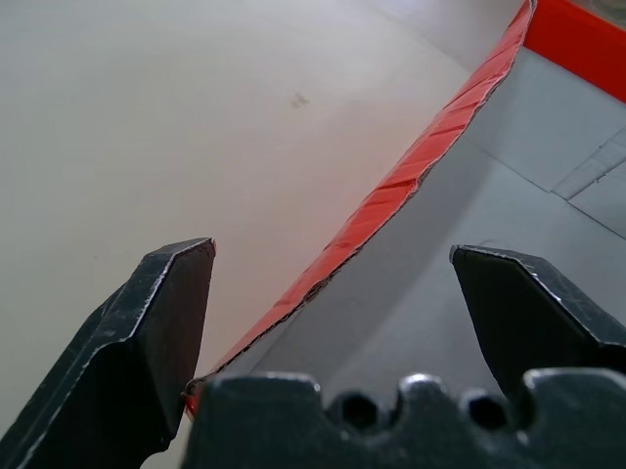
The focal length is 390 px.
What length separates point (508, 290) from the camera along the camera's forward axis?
3.03 inches

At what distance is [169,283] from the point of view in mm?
69

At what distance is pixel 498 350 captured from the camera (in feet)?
0.268

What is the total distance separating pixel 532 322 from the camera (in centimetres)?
7.0

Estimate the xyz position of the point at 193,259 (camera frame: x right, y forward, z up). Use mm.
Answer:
(-24, 82, -6)

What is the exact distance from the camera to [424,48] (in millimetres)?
230

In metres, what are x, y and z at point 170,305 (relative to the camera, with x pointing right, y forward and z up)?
(-0.024, 0.069, -0.013)

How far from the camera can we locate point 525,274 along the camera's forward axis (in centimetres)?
7.2

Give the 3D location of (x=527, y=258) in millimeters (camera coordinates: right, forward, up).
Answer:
(43, 75, -5)

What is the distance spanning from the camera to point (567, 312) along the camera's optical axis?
0.206ft

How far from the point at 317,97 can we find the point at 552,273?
15.7 centimetres

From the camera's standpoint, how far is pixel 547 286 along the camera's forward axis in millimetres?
68

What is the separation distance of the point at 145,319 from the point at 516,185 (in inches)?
6.88

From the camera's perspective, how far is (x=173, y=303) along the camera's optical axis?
0.070 meters
